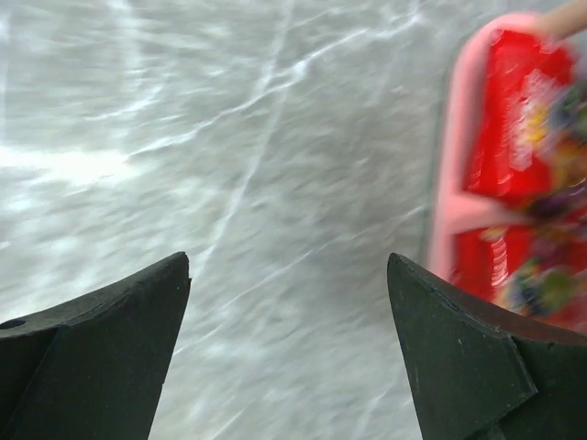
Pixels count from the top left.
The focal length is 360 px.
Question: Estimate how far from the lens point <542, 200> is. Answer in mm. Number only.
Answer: 330

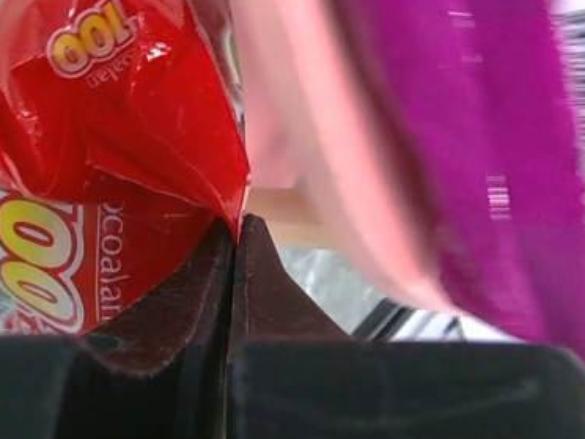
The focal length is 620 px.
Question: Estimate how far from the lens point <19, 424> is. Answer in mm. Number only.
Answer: 32

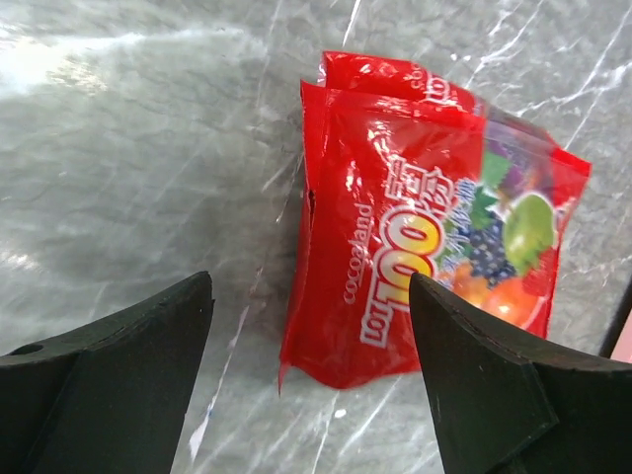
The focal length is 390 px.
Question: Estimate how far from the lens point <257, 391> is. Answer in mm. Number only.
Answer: 213

